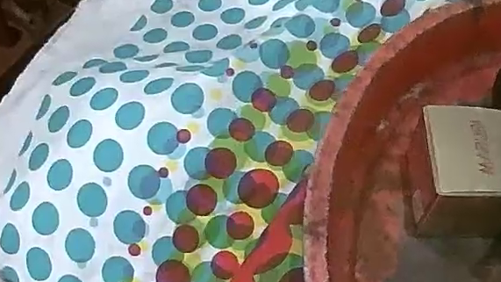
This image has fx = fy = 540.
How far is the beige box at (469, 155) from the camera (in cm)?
23.7
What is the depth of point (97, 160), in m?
0.375
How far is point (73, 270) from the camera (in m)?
0.365
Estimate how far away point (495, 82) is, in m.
0.279
